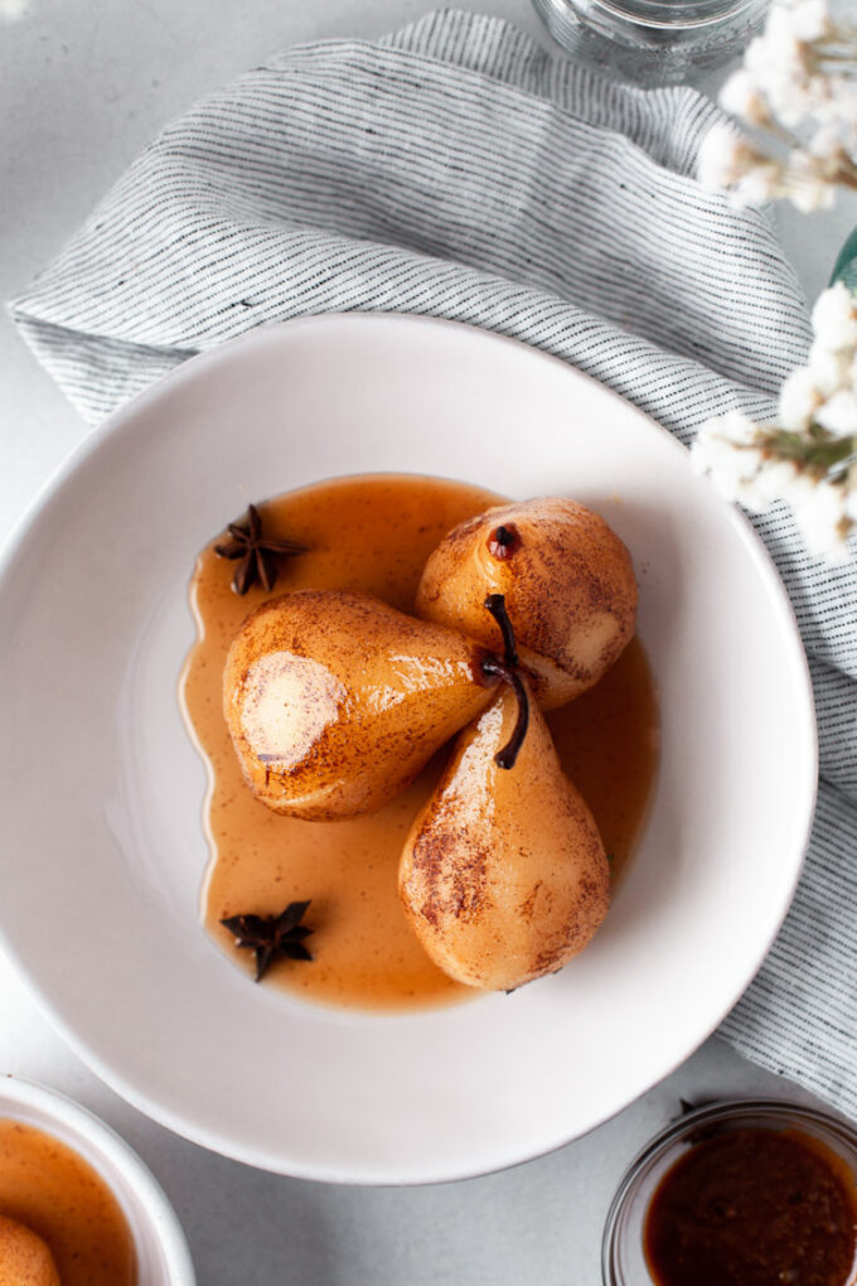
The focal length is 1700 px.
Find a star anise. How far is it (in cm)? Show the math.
Pixel: (255, 554)
Edge pixels: (247, 511), (269, 590)
Size in pixels = sqrt((269 - 247)**2 + (590 - 511)**2) = 82 px
Physical size ~ 2.4 cm
Depth = focal length * physical size / size in pixels = 1700 * 2.4 / 82 = 49.8 cm
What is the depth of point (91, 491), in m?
0.480
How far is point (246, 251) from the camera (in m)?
0.467
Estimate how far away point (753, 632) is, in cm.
47.8
